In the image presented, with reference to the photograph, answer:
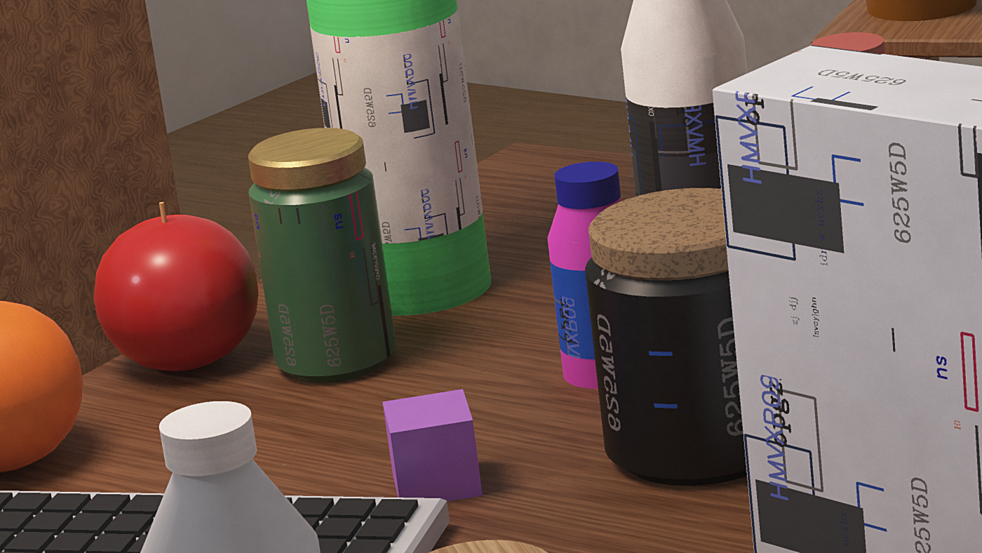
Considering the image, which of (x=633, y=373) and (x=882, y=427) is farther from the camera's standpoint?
(x=633, y=373)

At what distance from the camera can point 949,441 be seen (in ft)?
3.216

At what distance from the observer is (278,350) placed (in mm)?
1307

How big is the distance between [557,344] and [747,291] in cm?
29.7

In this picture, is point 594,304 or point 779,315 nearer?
point 779,315

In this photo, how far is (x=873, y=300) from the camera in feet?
3.226

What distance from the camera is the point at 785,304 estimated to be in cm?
101.5

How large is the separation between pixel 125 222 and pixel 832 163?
2.994ft

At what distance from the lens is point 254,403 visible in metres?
1.289

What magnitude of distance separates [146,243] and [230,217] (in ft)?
9.717

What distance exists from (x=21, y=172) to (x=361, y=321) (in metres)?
0.503

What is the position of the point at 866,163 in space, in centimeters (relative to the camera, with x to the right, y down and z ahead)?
(13.6, -4.1, 96.4)

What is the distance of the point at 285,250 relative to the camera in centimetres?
127.6

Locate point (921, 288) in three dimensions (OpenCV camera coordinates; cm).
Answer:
(15.6, 0.4, 96.5)

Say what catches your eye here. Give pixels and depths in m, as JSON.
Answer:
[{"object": "jar", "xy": [666, 338], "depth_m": 1.115}]

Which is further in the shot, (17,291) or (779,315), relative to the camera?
(17,291)

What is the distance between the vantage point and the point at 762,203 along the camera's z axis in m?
1.006

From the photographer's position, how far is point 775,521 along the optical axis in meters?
1.057
